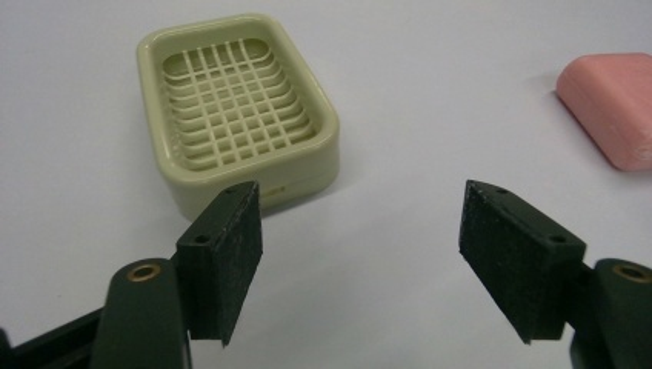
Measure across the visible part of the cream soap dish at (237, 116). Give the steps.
True size ≈ 8.3 cm
Opposite edges: (151, 132), (324, 95)
Size in the image = √((324 − 151)² + (132 − 95)²) = 177 px
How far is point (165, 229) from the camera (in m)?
0.16
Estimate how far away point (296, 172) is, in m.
0.16
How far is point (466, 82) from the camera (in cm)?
22.9
